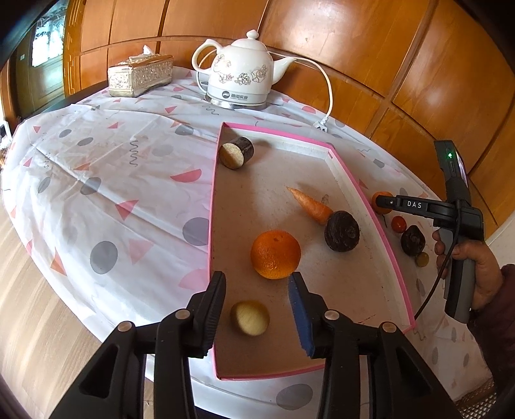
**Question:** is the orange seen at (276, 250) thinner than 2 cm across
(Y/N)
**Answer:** N

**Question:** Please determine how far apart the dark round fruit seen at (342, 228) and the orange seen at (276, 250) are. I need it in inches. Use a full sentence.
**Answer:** As the crow flies, the dark round fruit seen at (342, 228) to the orange seen at (276, 250) is 3.4 in.

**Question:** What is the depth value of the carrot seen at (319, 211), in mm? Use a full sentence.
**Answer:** The distance from the camera to the carrot seen at (319, 211) is 203 mm.

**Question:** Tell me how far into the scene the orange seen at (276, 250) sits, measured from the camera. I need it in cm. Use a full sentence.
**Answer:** The orange seen at (276, 250) is at a depth of 14.1 cm.

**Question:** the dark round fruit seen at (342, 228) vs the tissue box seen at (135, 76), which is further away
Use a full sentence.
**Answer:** When the dark round fruit seen at (342, 228) and the tissue box seen at (135, 76) are compared by camera distance, the farther is the tissue box.

